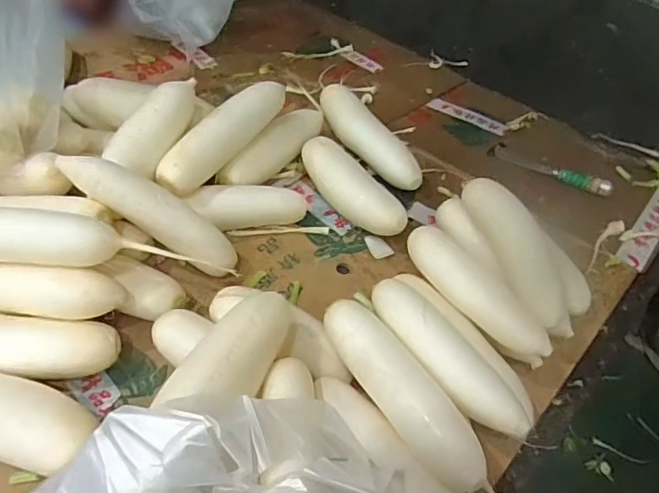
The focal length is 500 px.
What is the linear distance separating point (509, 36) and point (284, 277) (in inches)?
56.35

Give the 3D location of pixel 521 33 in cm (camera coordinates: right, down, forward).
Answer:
(64.5, -71.7, 166.8)

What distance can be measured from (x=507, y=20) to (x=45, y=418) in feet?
5.72

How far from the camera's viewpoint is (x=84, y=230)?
54.5 cm

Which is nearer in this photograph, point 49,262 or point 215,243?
point 49,262

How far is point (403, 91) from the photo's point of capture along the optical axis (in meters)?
0.99

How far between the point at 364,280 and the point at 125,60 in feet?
2.30

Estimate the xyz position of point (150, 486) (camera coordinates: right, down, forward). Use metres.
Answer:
(-0.144, 0.193, 0.398)

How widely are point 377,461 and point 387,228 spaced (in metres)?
0.32

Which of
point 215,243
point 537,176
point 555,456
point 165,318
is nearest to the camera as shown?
point 165,318

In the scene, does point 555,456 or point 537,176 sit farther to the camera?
point 555,456

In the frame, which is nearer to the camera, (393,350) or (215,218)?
(393,350)

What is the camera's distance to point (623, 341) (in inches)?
64.97

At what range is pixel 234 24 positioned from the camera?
43.21 inches

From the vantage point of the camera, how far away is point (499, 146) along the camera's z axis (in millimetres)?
901

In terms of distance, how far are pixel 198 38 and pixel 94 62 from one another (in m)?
0.21

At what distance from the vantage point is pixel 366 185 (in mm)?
715

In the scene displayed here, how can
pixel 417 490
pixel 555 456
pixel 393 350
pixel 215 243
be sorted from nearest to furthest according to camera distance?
pixel 417 490 → pixel 393 350 → pixel 215 243 → pixel 555 456

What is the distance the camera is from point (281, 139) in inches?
30.56

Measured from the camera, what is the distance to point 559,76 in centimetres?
164.0

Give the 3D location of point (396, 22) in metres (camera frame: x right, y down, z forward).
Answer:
(0.246, -0.822, 1.821)

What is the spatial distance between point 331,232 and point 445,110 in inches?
15.66

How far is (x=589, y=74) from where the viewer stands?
156.6 centimetres
